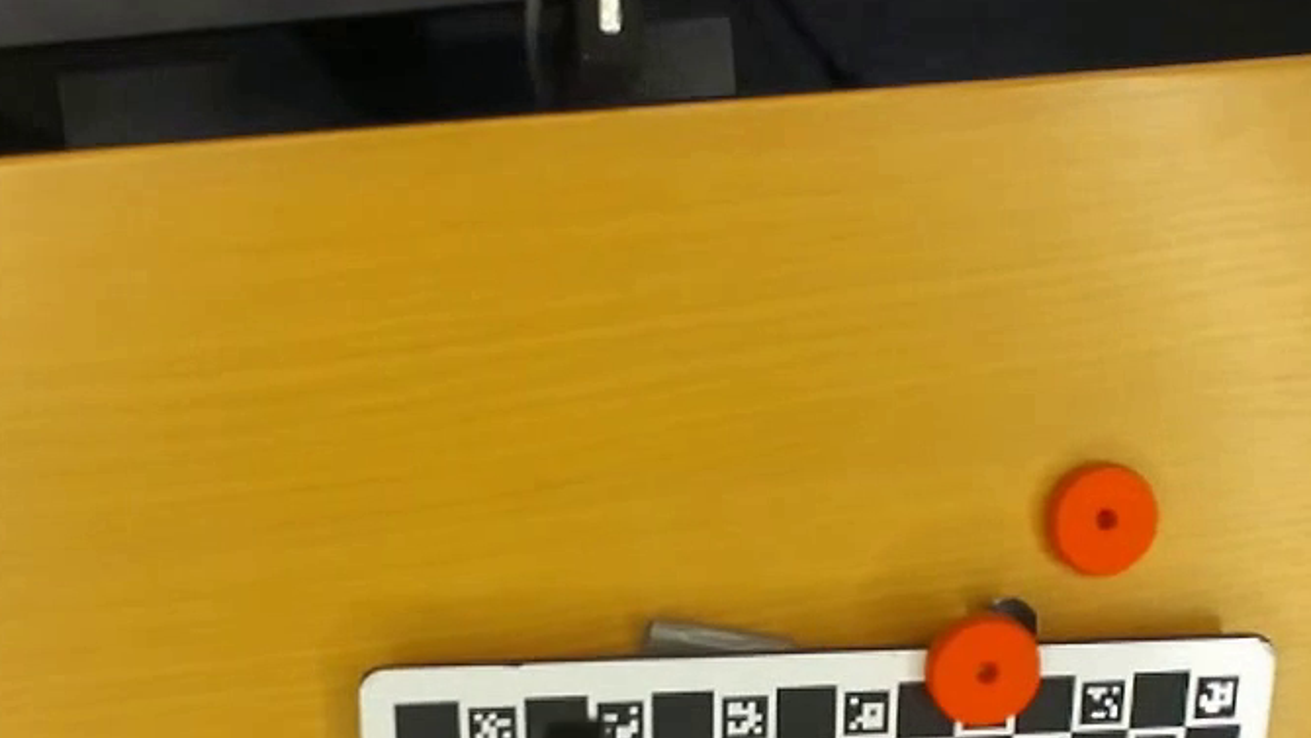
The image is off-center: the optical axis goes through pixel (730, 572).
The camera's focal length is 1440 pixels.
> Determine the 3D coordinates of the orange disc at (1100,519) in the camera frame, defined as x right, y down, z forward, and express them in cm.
(12.5, -1.8, 48.0)
